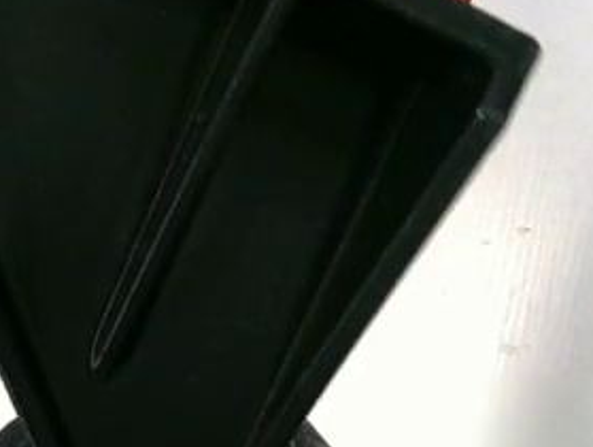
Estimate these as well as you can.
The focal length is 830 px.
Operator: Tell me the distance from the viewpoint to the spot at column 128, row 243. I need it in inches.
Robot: It's 3.4 inches away.
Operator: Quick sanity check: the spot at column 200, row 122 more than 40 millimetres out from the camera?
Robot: yes
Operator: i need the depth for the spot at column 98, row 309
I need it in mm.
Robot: Roughly 88 millimetres.
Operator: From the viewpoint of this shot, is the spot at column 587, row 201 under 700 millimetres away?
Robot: yes
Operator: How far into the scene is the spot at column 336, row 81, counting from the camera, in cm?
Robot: 8.4 centimetres or so.
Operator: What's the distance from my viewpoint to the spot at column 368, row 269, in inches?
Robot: Roughly 3.5 inches from the viewpoint.
